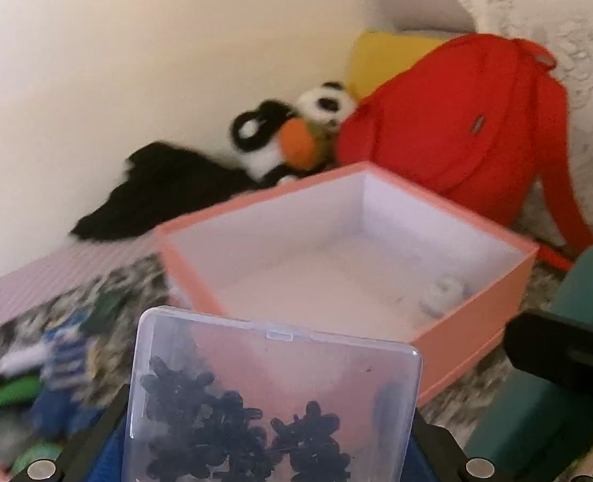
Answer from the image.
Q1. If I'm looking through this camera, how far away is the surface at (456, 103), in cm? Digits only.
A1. 58.4

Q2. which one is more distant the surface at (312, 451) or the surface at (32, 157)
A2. surface at (32, 157)

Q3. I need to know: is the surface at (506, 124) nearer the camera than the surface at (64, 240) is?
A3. yes

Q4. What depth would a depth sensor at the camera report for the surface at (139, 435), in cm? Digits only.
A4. 8.1

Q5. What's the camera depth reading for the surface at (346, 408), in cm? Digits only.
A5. 8.4

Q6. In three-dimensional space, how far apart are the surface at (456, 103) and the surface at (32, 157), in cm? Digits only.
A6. 84.6

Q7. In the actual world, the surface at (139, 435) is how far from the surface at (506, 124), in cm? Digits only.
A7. 66.5

